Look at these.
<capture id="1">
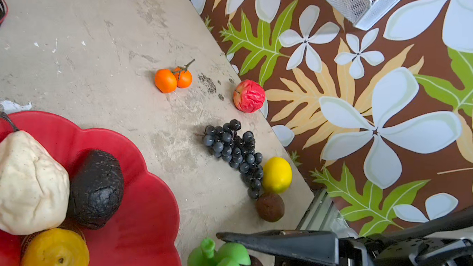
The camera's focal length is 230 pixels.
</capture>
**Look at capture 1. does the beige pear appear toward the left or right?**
left

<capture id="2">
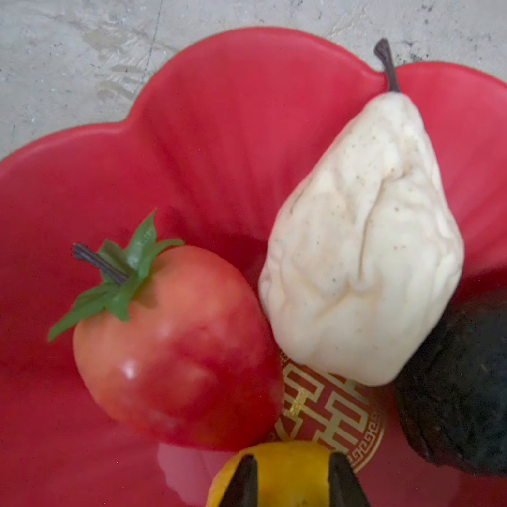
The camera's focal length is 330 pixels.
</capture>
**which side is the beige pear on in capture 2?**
right

